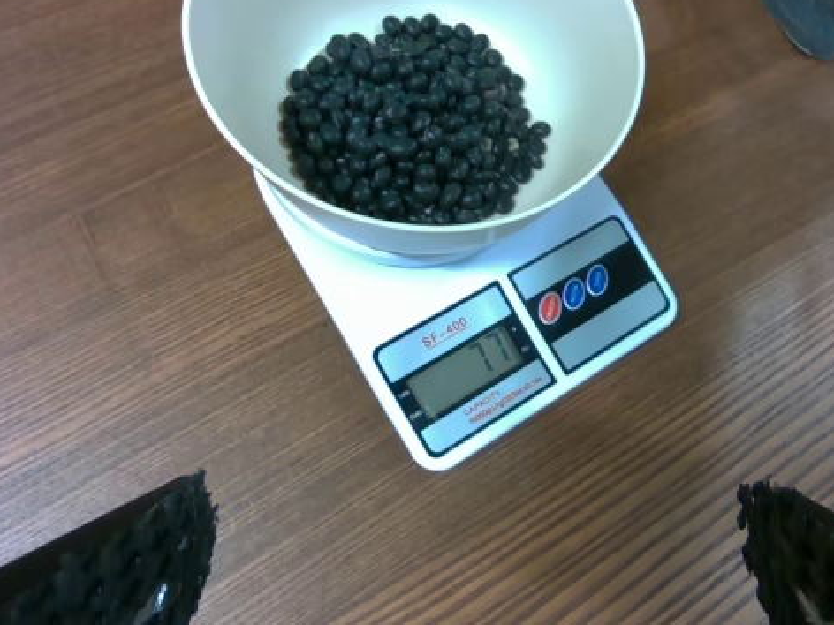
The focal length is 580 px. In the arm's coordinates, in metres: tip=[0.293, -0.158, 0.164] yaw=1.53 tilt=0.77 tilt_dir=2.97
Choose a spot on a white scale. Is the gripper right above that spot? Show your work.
White scale: at (509, 350)
Where the gripper would land: (439, 496)
Gap right in the image ~ 0.029 m
Gap up in the image ~ 0.065 m
Image right, in the arm's axes = (cos(yaw), sin(yaw)) = (cos(1.53), sin(1.53)) = (0.041, 0.999)
Image up, in the arm's axes = (-sin(yaw), cos(yaw)) = (-0.999, 0.041)
Move = gap right * image right + gap up * image up = 0.029 * (0.041, 0.999) + 0.065 * (-0.999, 0.041) = (-0.064, 0.032) m
Target = tip + move = (0.293, -0.158) + (-0.064, 0.032) = (0.229, -0.126) m
Length of the move = sqrt((-0.064)**2 + 0.032**2) = 0.072 m
Lined up (within 0.02 m)? 0.072 >= 0.02, so no
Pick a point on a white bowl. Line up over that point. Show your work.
White bowl: at (598, 96)
Where the gripper would land: (439, 496)
Gap right in the image ~ 0.056 m
Gap up in the image ~ 0.163 m
Image right, in the arm's axes = (cos(yaw), sin(yaw)) = (cos(1.53), sin(1.53)) = (0.041, 0.999)
Image up, in the arm's axes = (-sin(yaw), cos(yaw)) = (-0.999, 0.041)
Move = gap right * image right + gap up * image up = 0.056 * (0.041, 0.999) + 0.163 * (-0.999, 0.041) = (-0.161, 0.063) m
Target = tip + move = (0.293, -0.158) + (-0.161, 0.063) = (0.132, -0.095) m
Length of the move = sqrt((-0.161)**2 + 0.063**2) = 0.173 m
Lined up before the move (within 0.02 m)? 0.173 >= 0.02, so no
